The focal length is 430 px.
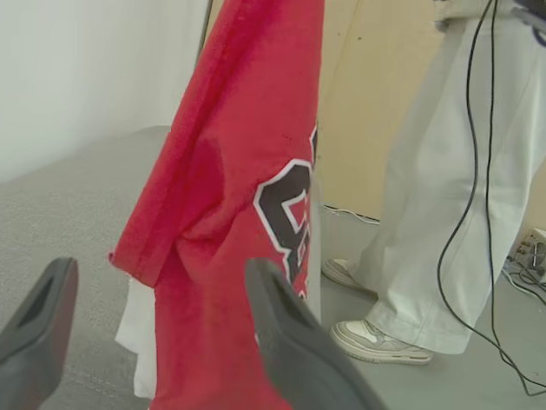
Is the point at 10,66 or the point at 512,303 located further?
the point at 512,303

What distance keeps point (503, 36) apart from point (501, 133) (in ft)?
0.593

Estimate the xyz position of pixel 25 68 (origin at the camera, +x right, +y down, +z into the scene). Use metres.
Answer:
(-0.448, -0.255, 0.705)

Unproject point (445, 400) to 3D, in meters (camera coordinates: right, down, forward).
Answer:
(0.383, 0.443, 1.060)

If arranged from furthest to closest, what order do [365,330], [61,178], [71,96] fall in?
[365,330]
[71,96]
[61,178]

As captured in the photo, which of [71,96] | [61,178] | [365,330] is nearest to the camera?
[61,178]

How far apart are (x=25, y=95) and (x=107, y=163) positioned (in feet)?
0.681

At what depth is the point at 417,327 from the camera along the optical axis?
1046 mm

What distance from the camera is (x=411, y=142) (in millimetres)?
1048

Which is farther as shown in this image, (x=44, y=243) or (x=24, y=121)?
(x=24, y=121)

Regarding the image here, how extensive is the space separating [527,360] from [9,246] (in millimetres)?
1406

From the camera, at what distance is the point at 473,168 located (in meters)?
0.966

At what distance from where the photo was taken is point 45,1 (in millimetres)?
705

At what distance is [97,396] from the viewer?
1.147ft

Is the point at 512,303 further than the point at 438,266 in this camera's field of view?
Yes

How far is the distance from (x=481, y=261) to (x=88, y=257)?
0.832 meters

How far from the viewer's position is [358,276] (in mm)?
1253

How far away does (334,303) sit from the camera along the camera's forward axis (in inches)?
49.92

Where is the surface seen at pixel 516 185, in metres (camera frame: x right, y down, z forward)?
(0.465, -0.037, 0.950)

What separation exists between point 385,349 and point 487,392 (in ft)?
0.898

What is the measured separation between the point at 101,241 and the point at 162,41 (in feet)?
3.395

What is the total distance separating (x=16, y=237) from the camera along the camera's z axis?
0.452m

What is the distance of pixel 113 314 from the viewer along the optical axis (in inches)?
15.74
